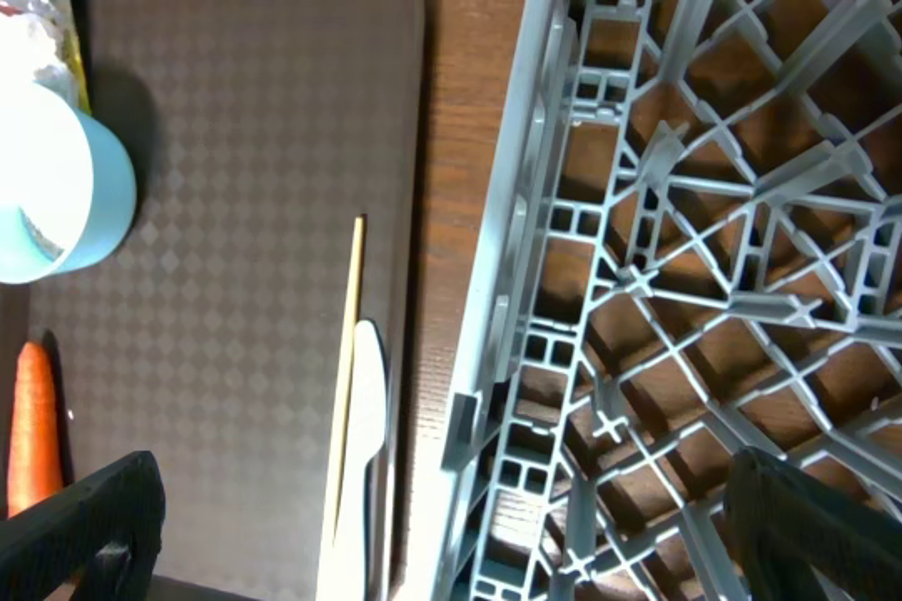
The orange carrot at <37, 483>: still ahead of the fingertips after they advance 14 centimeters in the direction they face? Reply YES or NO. YES
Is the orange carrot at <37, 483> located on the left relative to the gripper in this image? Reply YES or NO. YES
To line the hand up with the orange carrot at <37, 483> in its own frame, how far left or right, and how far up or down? left: 27.3 centimeters, down: 18.8 centimeters
